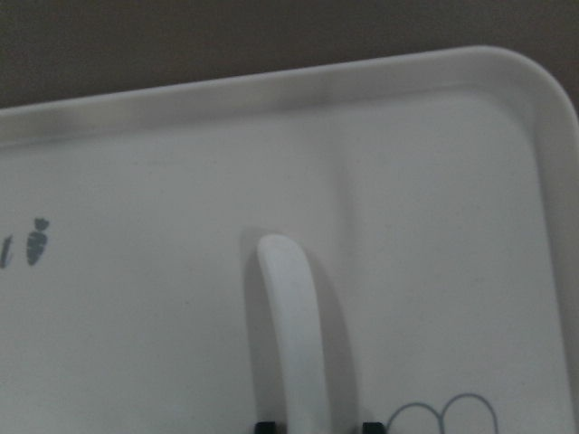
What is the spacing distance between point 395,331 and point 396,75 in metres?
0.09

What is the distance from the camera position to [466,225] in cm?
15.4

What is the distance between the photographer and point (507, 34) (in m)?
0.16

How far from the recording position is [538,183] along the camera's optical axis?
0.509 feet

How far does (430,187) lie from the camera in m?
0.15

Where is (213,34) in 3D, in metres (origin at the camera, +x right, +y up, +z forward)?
(-0.029, 0.069, 0.156)

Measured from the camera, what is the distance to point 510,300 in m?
0.15

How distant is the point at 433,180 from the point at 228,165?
0.248 feet

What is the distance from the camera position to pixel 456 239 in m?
0.15

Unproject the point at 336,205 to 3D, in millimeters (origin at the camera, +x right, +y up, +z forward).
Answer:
(17, 5, 154)

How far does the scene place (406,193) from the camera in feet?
0.51

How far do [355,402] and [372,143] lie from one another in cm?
9.4

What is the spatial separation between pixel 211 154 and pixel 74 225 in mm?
56

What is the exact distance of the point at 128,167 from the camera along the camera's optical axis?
6.03 inches

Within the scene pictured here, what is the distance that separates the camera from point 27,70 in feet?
0.51

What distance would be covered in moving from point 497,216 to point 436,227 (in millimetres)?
23

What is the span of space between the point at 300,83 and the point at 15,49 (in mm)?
107

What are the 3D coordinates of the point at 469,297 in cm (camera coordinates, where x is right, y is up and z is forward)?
(6.6, -2.8, 15.3)
